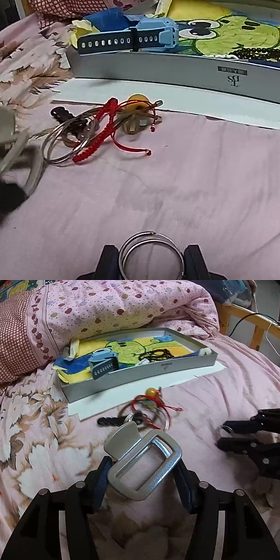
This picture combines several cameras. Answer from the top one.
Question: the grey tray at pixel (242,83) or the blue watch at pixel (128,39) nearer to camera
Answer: the grey tray

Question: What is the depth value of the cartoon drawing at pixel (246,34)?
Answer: about 31.6 cm

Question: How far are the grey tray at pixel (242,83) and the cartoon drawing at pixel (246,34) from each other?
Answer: about 16.1 cm

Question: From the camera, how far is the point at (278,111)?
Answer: about 18.8 cm

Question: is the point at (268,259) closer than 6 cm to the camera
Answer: no

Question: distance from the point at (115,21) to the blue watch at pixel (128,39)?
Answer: about 13.5 cm

